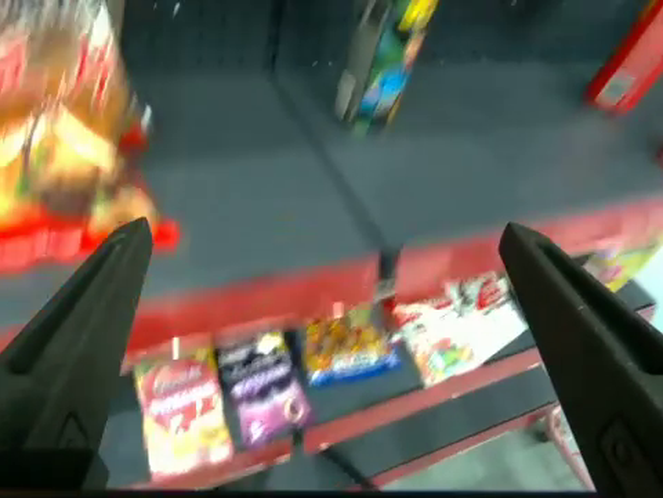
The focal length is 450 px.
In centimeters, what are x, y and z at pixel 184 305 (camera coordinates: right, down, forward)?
(-10.1, 3.9, 30.4)

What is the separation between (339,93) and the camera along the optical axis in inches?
19.45

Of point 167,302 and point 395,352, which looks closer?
point 167,302

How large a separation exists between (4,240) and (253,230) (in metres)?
0.172

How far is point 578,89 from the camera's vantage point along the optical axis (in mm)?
689

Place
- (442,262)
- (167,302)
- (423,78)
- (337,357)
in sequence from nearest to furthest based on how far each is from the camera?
(167,302) → (442,262) → (423,78) → (337,357)

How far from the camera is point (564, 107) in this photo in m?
0.638

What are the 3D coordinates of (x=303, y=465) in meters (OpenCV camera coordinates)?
(-0.066, 0.500, 1.035)

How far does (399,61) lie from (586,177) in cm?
25.0

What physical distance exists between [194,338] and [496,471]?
4.002 ft

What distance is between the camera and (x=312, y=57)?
1.820 ft

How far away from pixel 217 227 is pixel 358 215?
0.123 metres

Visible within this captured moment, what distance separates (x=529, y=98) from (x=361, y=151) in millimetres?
303

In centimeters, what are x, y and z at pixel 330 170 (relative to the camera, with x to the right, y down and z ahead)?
(-0.1, -7.4, 43.6)

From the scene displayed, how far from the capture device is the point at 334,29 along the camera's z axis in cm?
54.4

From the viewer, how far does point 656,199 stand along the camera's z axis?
0.518 metres

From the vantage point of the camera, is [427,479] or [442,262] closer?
[442,262]

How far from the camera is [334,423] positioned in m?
0.708

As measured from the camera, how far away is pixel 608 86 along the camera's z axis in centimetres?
64.5

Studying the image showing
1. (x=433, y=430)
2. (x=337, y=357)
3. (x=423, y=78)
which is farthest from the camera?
(x=433, y=430)

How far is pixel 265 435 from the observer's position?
65.5cm

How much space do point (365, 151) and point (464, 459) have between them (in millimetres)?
1086
